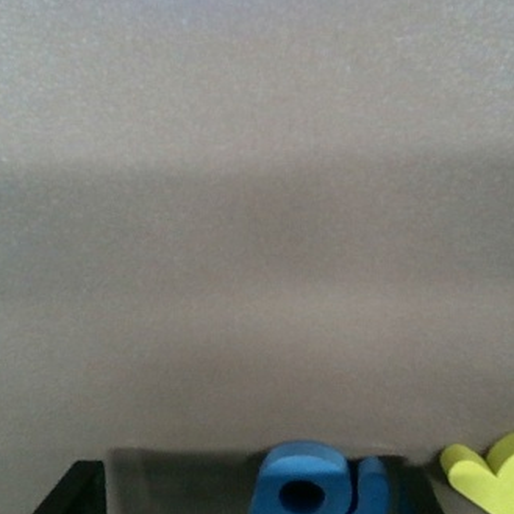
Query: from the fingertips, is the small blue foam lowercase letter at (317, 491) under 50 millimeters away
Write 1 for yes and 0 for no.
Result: 1
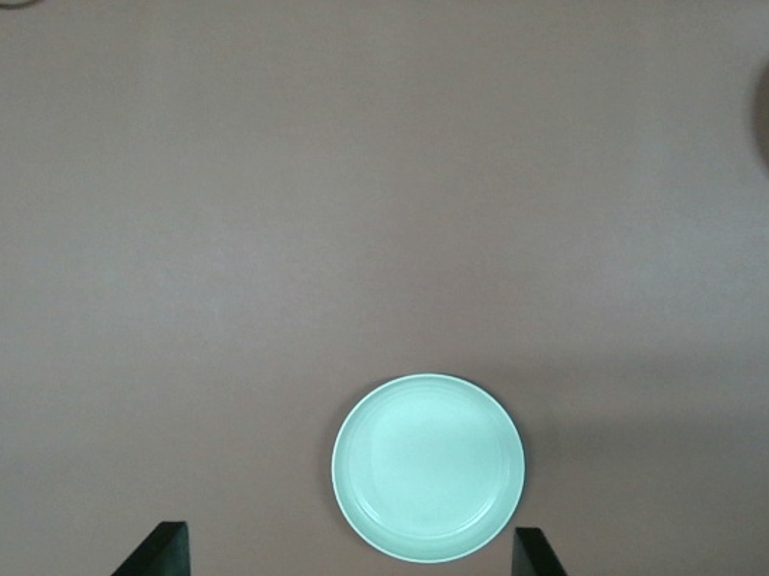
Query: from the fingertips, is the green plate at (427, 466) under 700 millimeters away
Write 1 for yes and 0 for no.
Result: 1
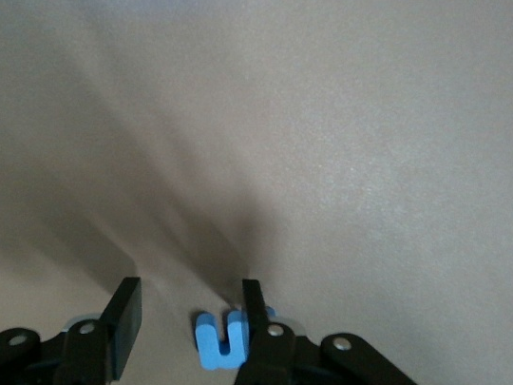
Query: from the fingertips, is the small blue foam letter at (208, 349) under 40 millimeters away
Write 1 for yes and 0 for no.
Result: 1
